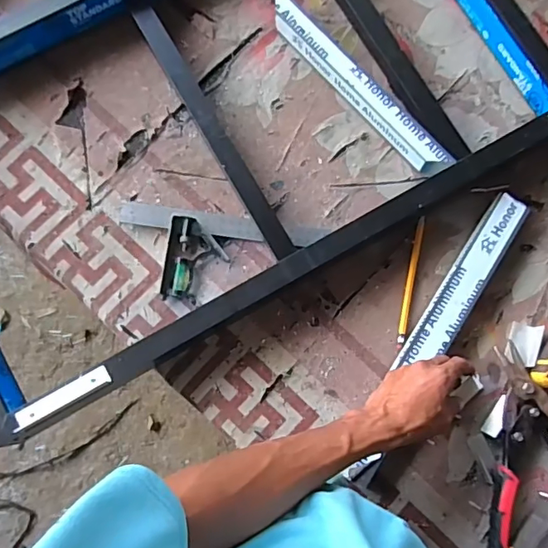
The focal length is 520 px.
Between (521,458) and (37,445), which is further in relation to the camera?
(37,445)

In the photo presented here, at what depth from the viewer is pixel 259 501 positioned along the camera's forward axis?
37.7 centimetres

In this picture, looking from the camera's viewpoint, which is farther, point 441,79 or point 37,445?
point 37,445

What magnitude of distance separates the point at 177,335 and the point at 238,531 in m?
0.227

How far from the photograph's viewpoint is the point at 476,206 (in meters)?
0.620

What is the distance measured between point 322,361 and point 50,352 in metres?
0.979

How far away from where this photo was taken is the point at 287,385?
0.576 meters

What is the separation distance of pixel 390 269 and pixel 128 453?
95.1 cm

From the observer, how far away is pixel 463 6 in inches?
26.00

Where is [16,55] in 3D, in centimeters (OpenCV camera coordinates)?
(-30.5, -25.9, 64.8)

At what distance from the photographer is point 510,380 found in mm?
553

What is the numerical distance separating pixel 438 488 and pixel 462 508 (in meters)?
0.032

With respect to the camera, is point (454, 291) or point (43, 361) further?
point (43, 361)

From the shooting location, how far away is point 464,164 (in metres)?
0.567

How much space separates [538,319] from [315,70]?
397mm

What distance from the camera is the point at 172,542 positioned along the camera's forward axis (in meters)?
0.282

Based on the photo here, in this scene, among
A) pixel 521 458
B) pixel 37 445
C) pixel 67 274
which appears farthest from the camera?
pixel 37 445

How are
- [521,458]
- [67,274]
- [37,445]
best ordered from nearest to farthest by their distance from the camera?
[521,458]
[67,274]
[37,445]

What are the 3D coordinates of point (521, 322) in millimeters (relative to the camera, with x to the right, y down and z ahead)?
(284, 55, 586)

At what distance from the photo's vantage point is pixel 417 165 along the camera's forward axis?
610mm

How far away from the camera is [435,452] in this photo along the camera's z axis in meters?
0.556

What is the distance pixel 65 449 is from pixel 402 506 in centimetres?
99.3

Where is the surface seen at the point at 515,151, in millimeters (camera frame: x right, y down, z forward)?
(265, -134, 573)
